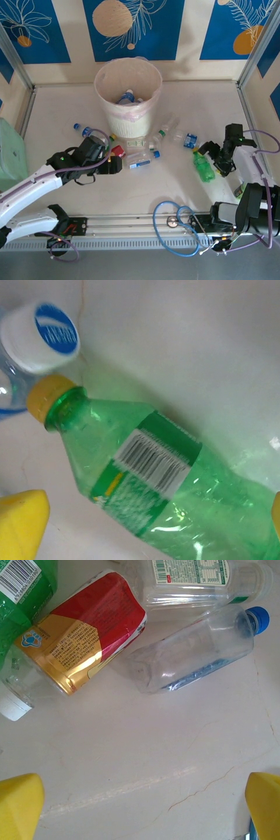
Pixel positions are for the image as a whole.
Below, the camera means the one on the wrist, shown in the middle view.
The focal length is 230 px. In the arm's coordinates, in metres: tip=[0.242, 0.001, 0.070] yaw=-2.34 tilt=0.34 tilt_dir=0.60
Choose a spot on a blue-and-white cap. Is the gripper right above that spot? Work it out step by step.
Blue-and-white cap: pixel (39, 335)
Going straight down, the gripper lands at: (164, 494)
Error right in the picture ≈ -0.060 m
Error up in the picture ≈ 0.063 m
Picture right, in the arm's axes = (cos(yaw), sin(yaw)) = (cos(-2.34), sin(-2.34)) = (-0.696, -0.718)
Picture up, in the arm's axes = (-sin(yaw), cos(yaw)) = (0.718, -0.696)
Move = error right × picture right + error up × picture up = -0.060 × (-0.696, -0.718) + 0.063 × (0.718, -0.696) = (0.087, -0.001) m
Goal = tip + move = (0.242, 0.001) + (0.087, -0.001) = (0.329, 0.000) m
Length of the move = √(0.087² + (-0.001)²) = 0.087 m
Lined up (within 0.02 m)? 0.087 ≥ 0.02, so no
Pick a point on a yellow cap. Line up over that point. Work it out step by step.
Yellow cap: pixel (50, 396)
Going straight down, the gripper lands at: (164, 494)
Error right in the picture ≈ -0.063 m
Error up in the picture ≈ 0.034 m
Picture right, in the arm's axes = (cos(yaw), sin(yaw)) = (cos(-2.34), sin(-2.34)) = (-0.696, -0.718)
Picture up, in the arm's axes = (-sin(yaw), cos(yaw)) = (0.718, -0.696)
Move = error right × picture right + error up × picture up = -0.063 × (-0.696, -0.718) + 0.034 × (0.718, -0.696) = (0.068, 0.022) m
Goal = tip + move = (0.242, 0.001) + (0.068, 0.022) = (0.310, 0.023) m
Length of the move = √(0.068² + 0.022²) = 0.071 m
Lined up already (within 0.02 m)? 0.071 ≥ 0.02, so no
